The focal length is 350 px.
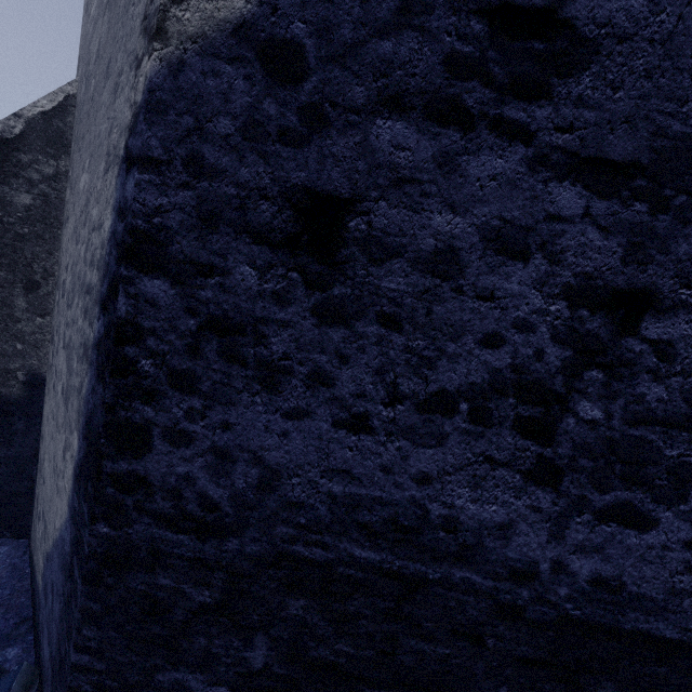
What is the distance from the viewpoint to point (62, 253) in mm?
3525

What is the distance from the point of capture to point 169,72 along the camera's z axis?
1.50 m

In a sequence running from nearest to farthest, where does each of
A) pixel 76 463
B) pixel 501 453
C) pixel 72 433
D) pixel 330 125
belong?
pixel 330 125
pixel 501 453
pixel 76 463
pixel 72 433

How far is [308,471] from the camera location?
1.65 meters

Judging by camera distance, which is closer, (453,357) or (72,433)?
(453,357)

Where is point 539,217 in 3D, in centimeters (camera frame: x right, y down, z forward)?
(80, -53, 143)

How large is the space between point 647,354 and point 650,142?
84cm

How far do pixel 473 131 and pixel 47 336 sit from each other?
459 centimetres

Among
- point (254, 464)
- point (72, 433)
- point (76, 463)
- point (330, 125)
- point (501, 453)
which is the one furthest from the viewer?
point (72, 433)

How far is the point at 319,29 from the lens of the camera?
142 centimetres

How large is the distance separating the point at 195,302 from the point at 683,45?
7.26ft

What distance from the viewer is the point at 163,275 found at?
5.25ft

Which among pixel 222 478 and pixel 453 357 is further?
pixel 222 478

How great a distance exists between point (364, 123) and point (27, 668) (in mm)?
4493

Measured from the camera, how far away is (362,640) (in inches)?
67.9

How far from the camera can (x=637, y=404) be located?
1.48m

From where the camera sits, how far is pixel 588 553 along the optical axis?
5.16 ft

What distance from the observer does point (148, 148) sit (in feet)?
5.05

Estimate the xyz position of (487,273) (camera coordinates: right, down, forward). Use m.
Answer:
(0.60, -0.31, 1.47)

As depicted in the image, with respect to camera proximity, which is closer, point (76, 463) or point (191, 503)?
point (191, 503)

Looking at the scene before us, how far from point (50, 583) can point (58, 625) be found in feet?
1.83

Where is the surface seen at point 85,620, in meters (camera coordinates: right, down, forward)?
(-1.39, 1.47, 1.86)

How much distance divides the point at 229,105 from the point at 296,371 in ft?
3.90
